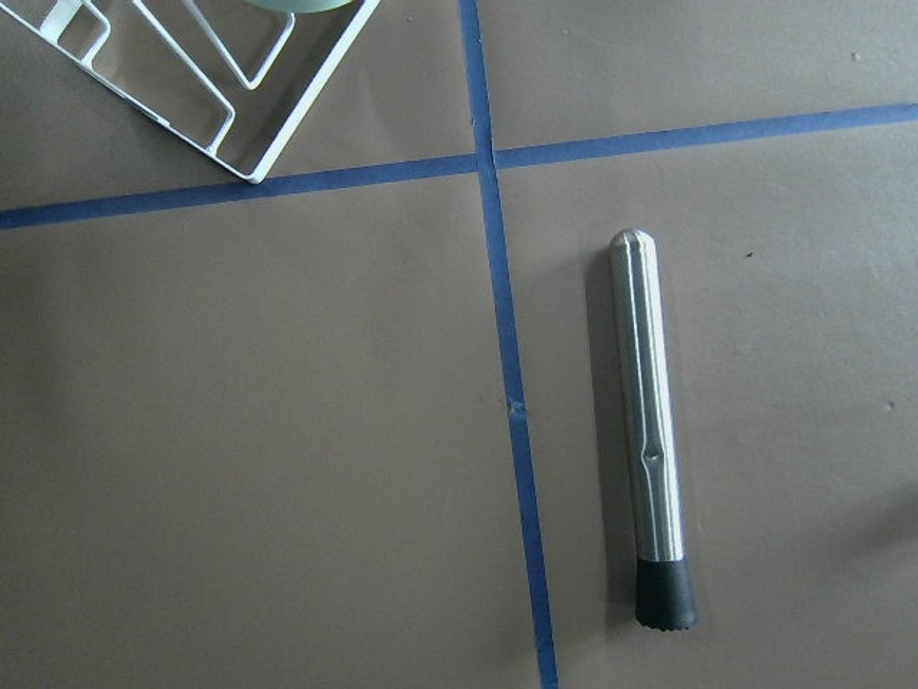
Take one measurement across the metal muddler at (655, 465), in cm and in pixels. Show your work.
True size ~ 20.7 cm
Endpoints: (638, 231), (667, 629)
Apparent size = sqrt((667 - 638)**2 + (629 - 231)**2) = 399 px
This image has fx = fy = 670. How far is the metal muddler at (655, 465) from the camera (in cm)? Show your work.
Distance = focal length * true size / apparent size = 670 * 20.7 / 399 = 34.8 cm
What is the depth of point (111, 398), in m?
0.354
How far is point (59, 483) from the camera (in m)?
0.355
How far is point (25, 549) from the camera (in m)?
0.355
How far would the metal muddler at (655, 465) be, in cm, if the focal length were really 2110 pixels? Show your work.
Distance = focal length * true size / apparent size = 2110 * 20.7 / 399 = 109.5 cm
